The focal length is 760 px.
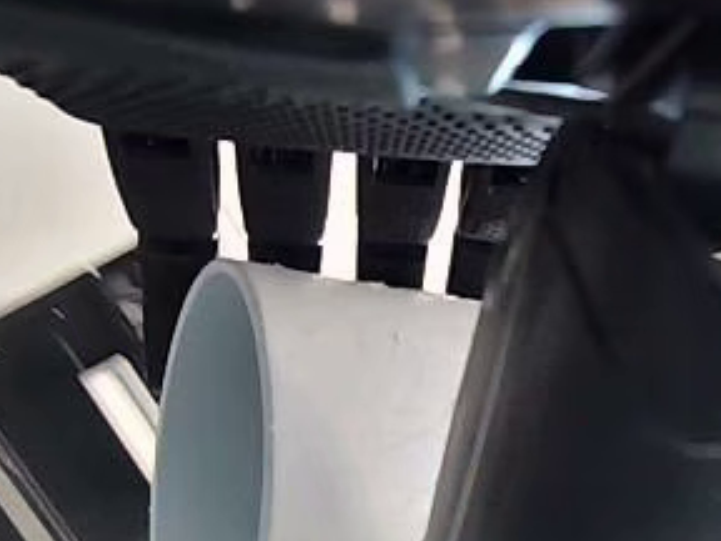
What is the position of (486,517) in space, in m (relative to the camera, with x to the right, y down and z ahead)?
(0.011, 0.021, 0.063)

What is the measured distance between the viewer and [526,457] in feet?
0.194

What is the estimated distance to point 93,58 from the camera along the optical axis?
71 millimetres

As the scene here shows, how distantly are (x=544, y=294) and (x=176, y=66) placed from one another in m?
0.039

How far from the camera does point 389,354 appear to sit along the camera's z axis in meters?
0.108

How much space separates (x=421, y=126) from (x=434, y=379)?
39 mm

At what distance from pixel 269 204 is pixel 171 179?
0.019 m

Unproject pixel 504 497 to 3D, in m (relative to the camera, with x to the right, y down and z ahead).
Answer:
(0.012, 0.019, 0.061)

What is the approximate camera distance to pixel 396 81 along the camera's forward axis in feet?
0.205

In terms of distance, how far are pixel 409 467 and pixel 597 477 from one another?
49 mm

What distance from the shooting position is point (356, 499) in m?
0.099

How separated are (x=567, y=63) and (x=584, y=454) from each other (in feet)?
0.100

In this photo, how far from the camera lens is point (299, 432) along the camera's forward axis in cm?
9.8

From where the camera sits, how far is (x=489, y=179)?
0.136 meters

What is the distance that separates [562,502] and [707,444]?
0.48 inches

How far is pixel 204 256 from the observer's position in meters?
0.145

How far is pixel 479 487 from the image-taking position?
0.210 ft

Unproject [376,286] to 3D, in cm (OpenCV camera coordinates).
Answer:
(0.3, 0.3, 11.9)
